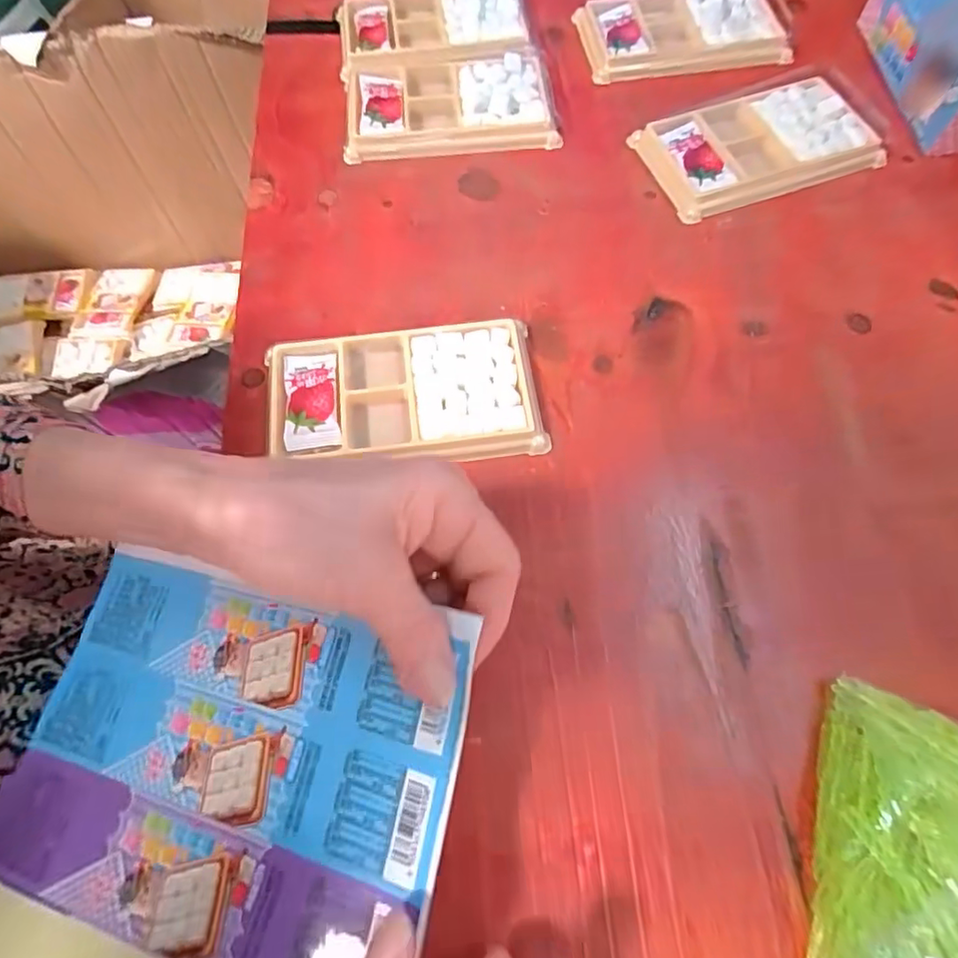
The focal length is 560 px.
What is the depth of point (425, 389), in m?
0.276
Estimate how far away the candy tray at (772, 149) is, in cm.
34.8
